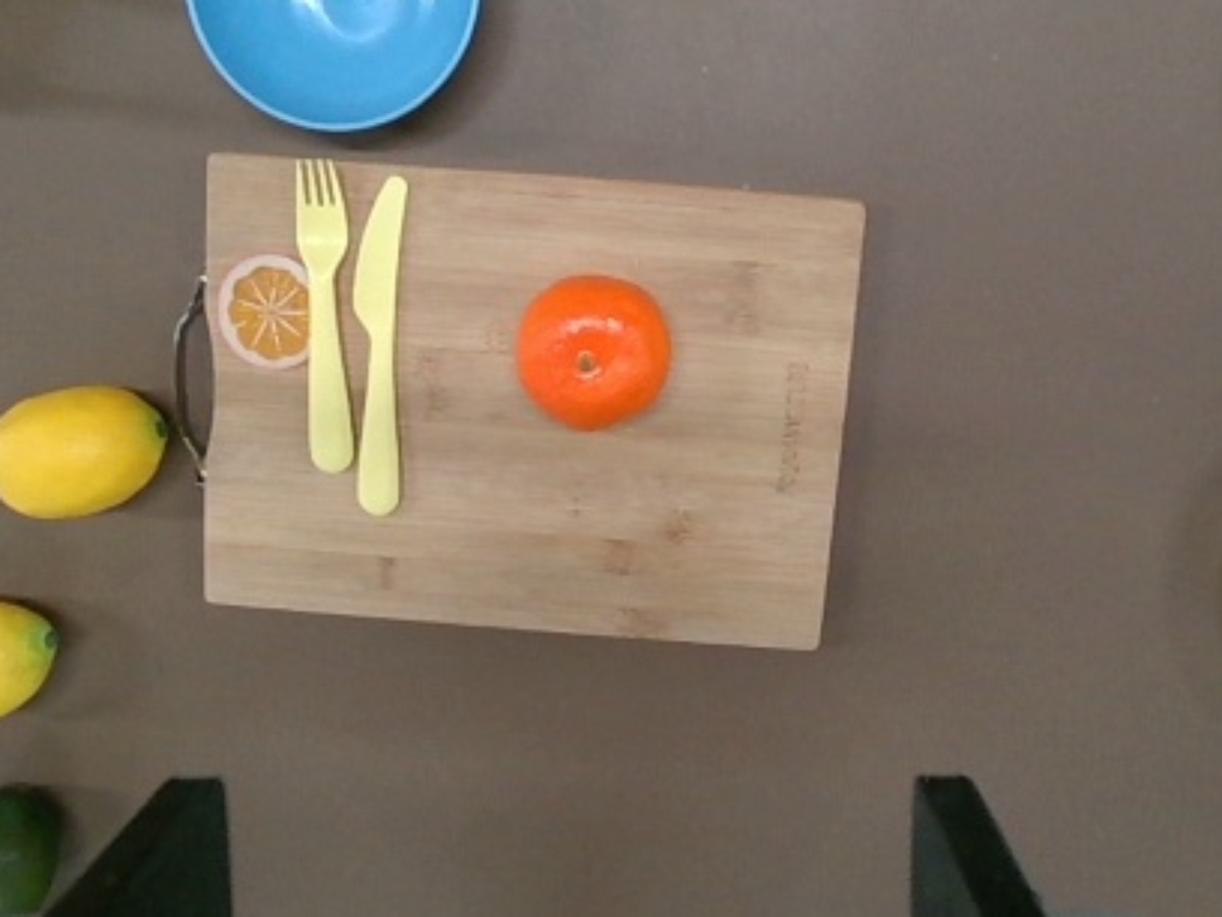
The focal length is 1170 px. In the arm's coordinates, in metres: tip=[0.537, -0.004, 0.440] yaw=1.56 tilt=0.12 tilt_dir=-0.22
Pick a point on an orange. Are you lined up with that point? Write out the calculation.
Orange: pixel (594, 337)
Going straight down, the gripper lands at: (645, 328)
Offset right in the image ~ -0.024 m
Offset up in the image ~ -0.002 m
Image right, in the arm's axes = (cos(yaw), sin(yaw)) = (cos(1.56), sin(1.56)) = (0.011, 1.000)
Image up, in the arm's axes = (-sin(yaw), cos(yaw)) = (-1.000, 0.011)
Move = offset right * image right + offset up * image up = -0.024 * (0.011, 1.000) + (-0.002) * (-1.000, 0.011) = (0.002, -0.024) m
Goal = tip + move = (0.537, -0.004) + (0.002, -0.024) = (0.539, -0.028) m
Distance to move = sqrt(0.002**2 + (-0.024)**2) = 0.024 m
Lined up (within 0.02 m)? 0.024 >= 0.02, so no
